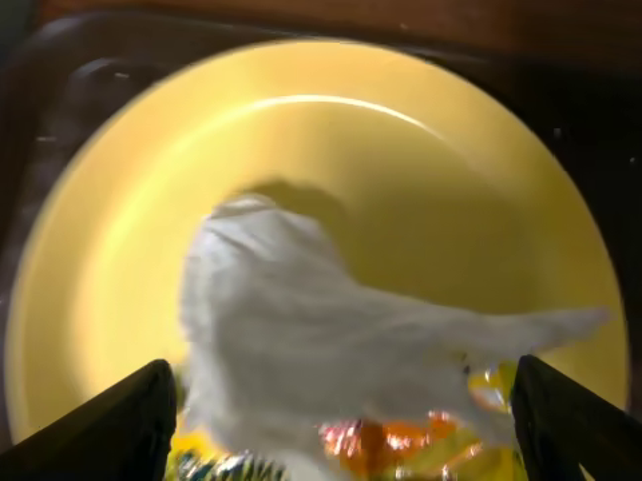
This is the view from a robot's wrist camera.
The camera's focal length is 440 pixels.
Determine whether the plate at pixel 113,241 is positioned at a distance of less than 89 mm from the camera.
no
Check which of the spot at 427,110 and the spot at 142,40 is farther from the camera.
spot at 142,40
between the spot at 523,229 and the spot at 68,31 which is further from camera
spot at 68,31
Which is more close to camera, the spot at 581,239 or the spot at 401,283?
spot at 581,239
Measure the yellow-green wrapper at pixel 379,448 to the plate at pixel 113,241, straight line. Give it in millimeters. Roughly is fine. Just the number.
114
